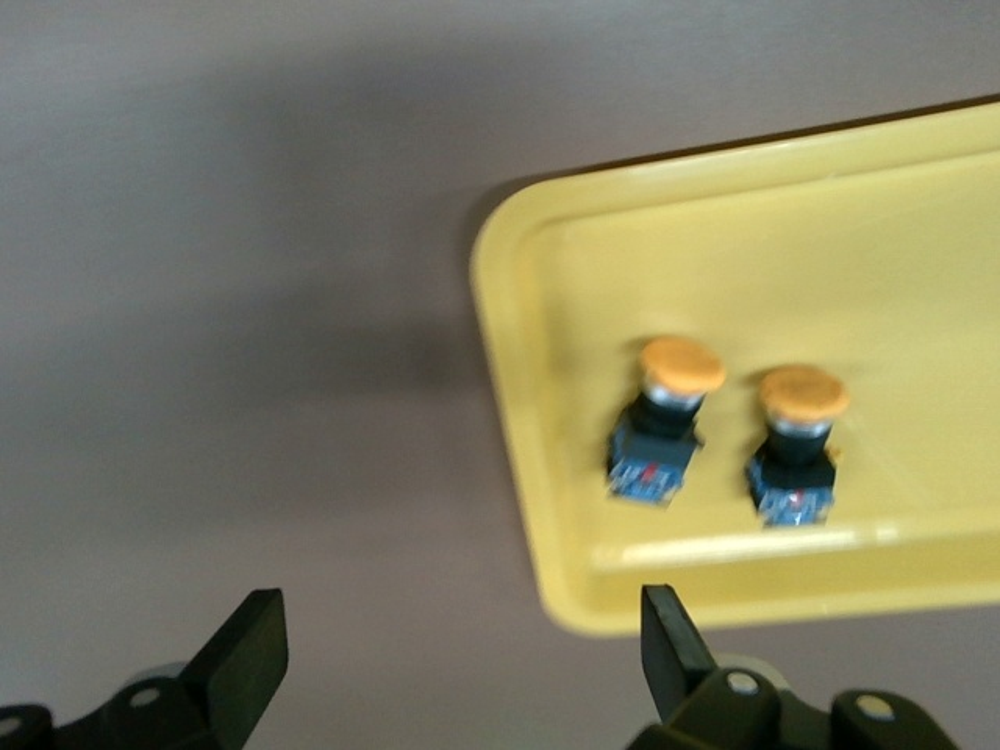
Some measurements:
- If a crop mistakenly cut the yellow cap located at x=678, y=363 out of the photo, which half was removed, left or right?
- right
- On a centred gripper, which side is a bumper pad against the yellow cap located at x=678, y=363 least needed, right or left?
- left
